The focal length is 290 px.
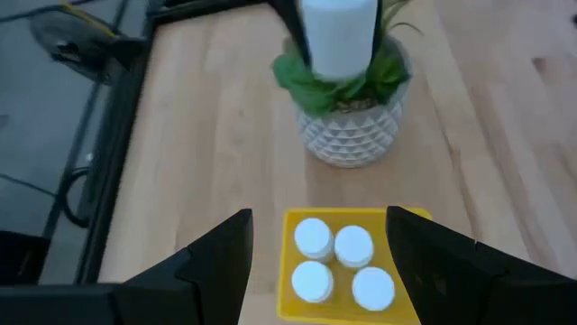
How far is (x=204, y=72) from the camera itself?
0.54 meters

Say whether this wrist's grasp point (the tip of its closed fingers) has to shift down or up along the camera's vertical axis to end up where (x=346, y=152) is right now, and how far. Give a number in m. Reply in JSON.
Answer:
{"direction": "up", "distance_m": 0.036}

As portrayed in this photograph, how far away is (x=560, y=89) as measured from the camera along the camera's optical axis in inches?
15.07

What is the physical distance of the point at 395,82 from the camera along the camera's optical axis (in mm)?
288

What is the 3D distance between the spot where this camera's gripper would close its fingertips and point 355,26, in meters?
0.10

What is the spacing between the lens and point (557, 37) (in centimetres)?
41.8

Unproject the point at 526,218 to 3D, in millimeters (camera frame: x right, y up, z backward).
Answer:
(264, -58, -324)

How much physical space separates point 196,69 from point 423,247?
0.55 meters

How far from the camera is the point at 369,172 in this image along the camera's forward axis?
0.39 meters

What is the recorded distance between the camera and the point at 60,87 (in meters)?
2.04

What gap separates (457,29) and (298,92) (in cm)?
34.8

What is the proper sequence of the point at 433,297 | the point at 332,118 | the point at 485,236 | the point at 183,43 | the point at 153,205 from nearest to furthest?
1. the point at 433,297
2. the point at 332,118
3. the point at 485,236
4. the point at 153,205
5. the point at 183,43

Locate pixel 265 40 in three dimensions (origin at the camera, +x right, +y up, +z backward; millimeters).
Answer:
(-47, 237, -544)

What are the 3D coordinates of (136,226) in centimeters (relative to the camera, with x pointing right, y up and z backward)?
(-22.7, -8.7, -42.7)

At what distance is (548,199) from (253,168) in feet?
1.19

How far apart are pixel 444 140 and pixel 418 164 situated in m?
0.05

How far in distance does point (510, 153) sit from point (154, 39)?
0.67 m

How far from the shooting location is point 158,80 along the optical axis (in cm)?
55.7

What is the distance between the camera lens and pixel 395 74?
0.29m

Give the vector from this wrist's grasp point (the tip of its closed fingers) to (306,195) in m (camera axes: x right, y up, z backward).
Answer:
(0.012, -0.019, -0.281)

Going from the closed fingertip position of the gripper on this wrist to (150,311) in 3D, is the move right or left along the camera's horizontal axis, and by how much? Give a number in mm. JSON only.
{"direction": "left", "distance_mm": 31}

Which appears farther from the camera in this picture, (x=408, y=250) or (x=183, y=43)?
(x=183, y=43)

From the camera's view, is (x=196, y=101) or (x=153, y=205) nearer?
(x=153, y=205)

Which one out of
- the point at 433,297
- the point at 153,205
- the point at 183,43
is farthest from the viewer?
the point at 183,43

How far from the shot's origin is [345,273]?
0.33 meters

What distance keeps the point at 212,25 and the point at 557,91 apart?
0.59 meters
